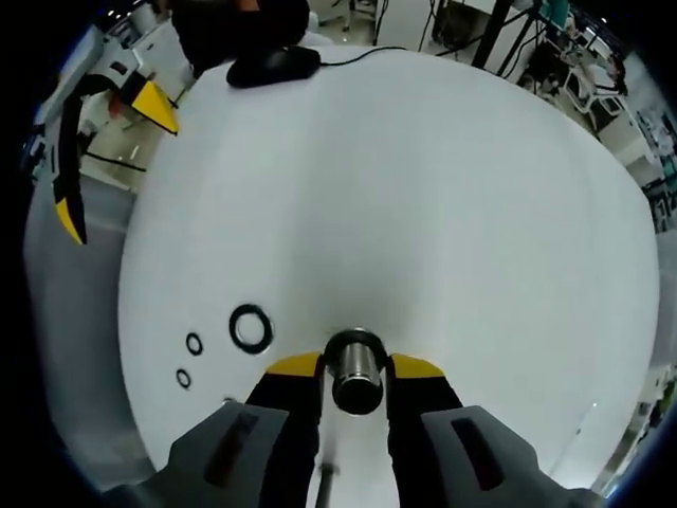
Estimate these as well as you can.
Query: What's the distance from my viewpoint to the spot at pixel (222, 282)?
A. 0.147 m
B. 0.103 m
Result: A. 0.147 m
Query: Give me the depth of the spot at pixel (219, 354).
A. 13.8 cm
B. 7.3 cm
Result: A. 13.8 cm
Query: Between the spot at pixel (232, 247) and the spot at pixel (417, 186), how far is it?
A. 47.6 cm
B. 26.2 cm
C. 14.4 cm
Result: C. 14.4 cm
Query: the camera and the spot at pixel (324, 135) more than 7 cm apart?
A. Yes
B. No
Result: A. Yes
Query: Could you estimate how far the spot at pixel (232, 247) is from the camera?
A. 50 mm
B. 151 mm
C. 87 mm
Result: B. 151 mm
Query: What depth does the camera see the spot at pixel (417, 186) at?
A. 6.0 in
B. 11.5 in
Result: A. 6.0 in
